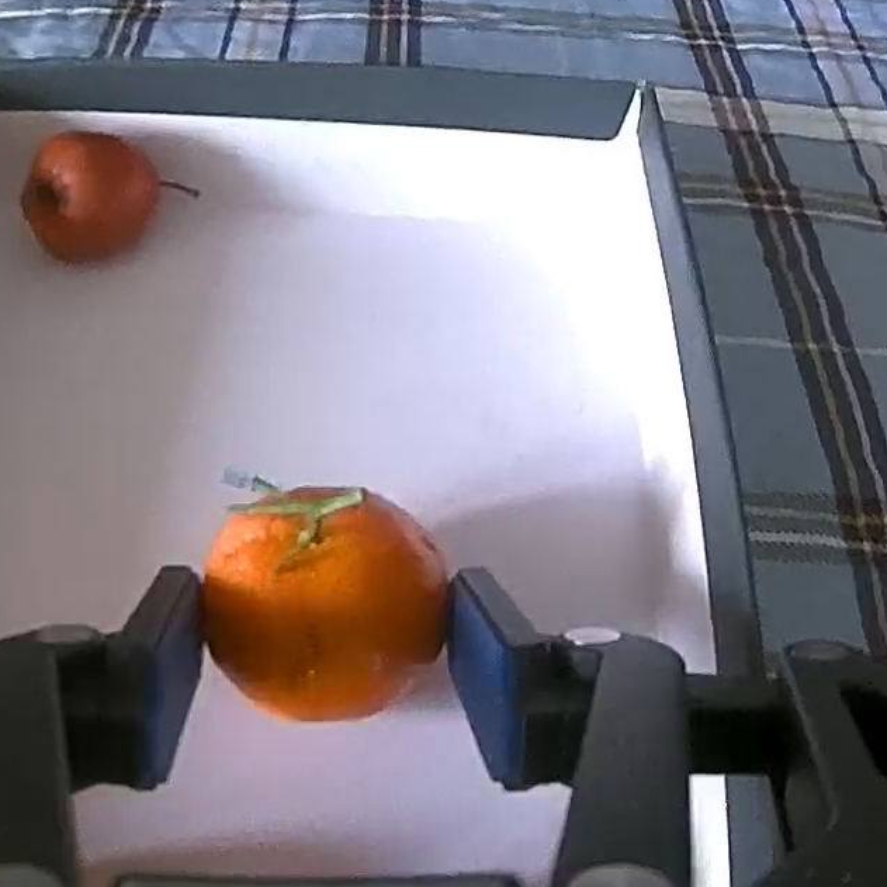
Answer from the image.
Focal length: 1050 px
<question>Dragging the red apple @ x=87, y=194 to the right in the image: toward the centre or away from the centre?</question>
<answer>toward the centre</answer>
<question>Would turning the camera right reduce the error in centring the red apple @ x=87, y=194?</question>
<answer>no</answer>
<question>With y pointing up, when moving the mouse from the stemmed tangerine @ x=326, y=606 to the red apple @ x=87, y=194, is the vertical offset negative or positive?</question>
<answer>positive</answer>
